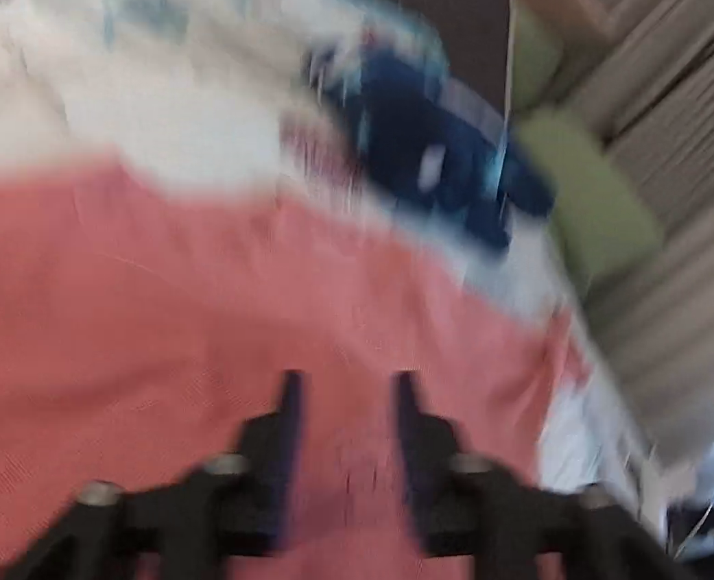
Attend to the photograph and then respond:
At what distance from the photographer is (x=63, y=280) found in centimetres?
16.0

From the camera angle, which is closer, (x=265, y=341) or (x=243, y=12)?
(x=265, y=341)

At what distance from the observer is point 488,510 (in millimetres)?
69

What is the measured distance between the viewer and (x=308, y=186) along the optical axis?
1.029ft

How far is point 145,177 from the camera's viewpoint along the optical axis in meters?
0.228

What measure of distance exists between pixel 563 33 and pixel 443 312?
4.311 ft

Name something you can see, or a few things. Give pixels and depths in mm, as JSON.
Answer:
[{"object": "pink cloth", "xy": [92, 326], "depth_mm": 159}]

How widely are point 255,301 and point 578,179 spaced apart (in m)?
1.068

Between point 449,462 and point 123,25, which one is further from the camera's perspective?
point 123,25

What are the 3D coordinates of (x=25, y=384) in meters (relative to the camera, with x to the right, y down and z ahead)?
(-0.131, 0.039, 0.127)

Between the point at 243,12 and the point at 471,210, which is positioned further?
the point at 243,12

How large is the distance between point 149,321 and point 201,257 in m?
0.051

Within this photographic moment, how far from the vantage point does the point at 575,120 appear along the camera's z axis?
1238mm

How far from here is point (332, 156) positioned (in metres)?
0.359

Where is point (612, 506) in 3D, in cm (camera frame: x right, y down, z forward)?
(5.2, 4.4, 6.6)

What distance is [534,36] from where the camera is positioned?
104.7 centimetres

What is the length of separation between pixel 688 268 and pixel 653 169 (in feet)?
1.038

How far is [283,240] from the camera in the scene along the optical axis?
25.4 cm
